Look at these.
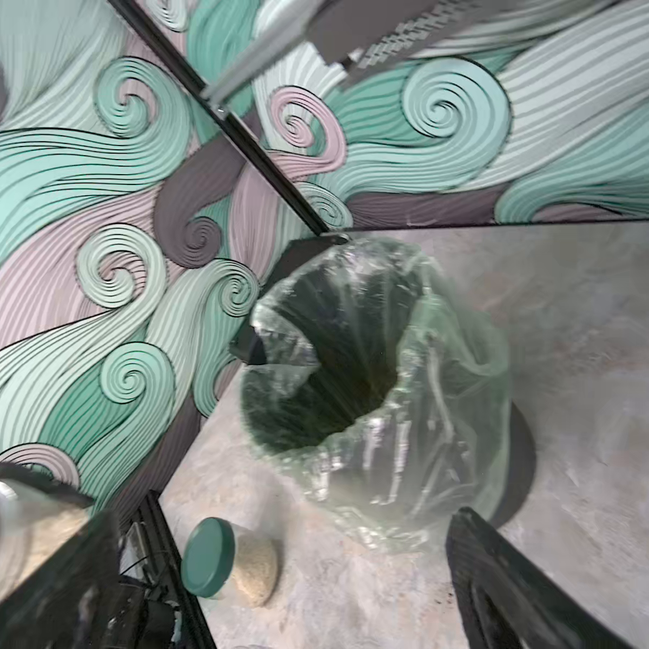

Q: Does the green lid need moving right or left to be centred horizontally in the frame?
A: right
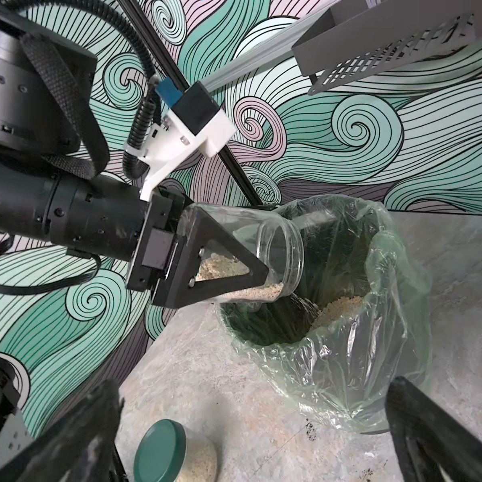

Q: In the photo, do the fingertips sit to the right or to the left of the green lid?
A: right
